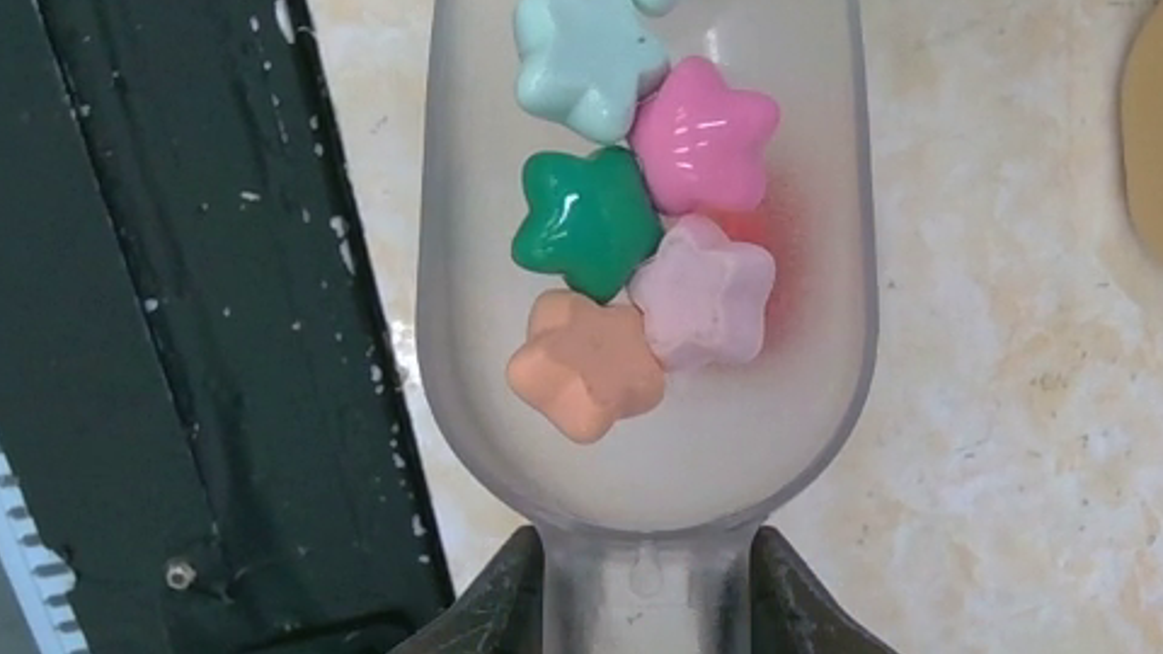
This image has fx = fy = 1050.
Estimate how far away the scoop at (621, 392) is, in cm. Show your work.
Actual size ≈ 5.2 cm
Edge pixels: (427, 392), (863, 392)
Size in the image = 863 - 427 = 436 px
Distance = focal length · actual size / size in the image = 1050 · 5.2 / 436 = 12.5 cm
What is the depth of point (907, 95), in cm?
31.4
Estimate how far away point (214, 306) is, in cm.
30.8
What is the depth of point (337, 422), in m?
0.326
